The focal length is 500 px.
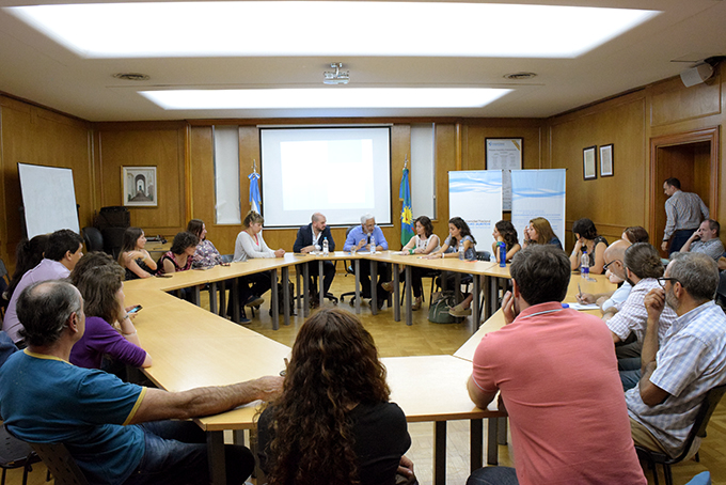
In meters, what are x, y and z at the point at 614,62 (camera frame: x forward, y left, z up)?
(5.63, -2.81, 2.01)

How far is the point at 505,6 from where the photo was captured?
14.5ft

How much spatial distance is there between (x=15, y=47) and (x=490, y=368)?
5357 millimetres

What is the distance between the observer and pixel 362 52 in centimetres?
520

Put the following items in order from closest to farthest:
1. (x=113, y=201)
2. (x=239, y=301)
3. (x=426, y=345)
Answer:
(x=426, y=345) < (x=239, y=301) < (x=113, y=201)

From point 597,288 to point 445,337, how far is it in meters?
1.65

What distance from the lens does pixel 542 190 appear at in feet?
27.9

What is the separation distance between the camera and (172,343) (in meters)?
2.75

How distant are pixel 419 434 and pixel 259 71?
4422 millimetres

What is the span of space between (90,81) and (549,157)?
25.0ft

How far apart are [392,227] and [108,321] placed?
23.2ft

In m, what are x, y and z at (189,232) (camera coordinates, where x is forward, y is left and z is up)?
(5.40, 1.86, 0.11)

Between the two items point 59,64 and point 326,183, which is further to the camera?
point 326,183

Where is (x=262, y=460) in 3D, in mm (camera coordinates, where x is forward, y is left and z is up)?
(1479, 296, -641)

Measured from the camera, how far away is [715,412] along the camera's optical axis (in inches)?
128

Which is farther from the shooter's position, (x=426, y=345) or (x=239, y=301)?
(x=239, y=301)

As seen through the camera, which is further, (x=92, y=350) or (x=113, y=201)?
(x=113, y=201)

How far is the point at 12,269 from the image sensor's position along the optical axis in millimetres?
7129

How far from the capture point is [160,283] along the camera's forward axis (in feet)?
15.1

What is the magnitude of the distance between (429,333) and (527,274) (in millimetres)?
3842

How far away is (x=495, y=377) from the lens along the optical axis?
1516mm

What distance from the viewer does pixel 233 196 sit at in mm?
9242

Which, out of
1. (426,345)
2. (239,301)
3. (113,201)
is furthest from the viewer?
(113,201)
